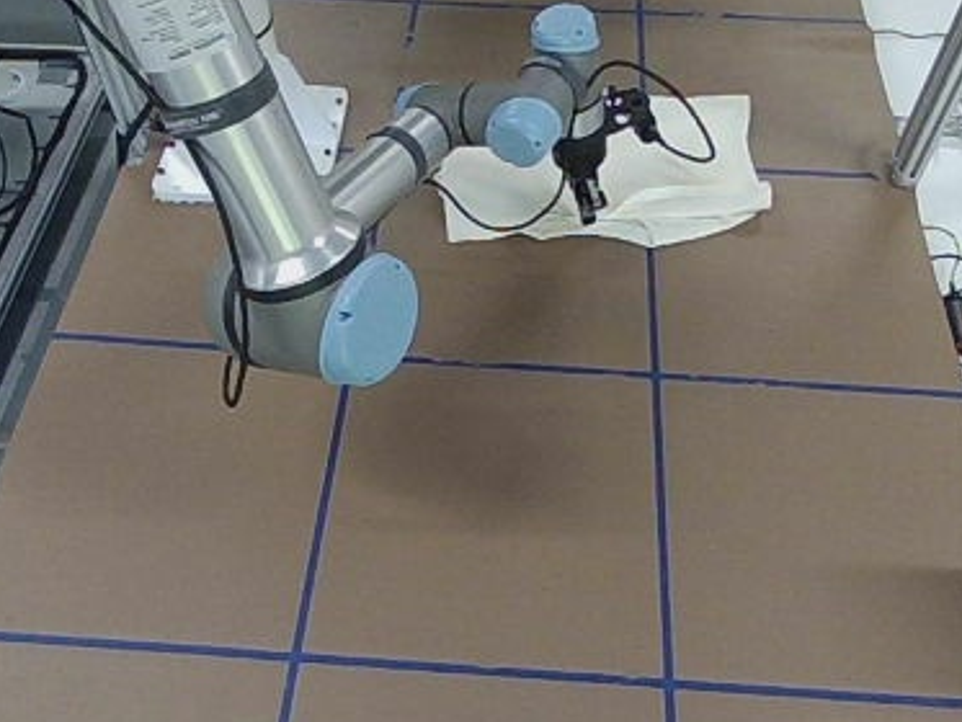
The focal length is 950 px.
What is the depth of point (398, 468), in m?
1.156
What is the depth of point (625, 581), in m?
1.070
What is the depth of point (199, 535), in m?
1.099
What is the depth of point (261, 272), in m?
0.783
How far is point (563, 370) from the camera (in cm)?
124.1
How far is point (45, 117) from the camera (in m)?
2.615
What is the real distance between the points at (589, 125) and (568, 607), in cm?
58.4
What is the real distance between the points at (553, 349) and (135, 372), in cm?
54.5
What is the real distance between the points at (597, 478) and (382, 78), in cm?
82.2
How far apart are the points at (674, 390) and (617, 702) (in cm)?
41.3
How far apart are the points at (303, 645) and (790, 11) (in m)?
1.382
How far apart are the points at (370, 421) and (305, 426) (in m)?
0.080
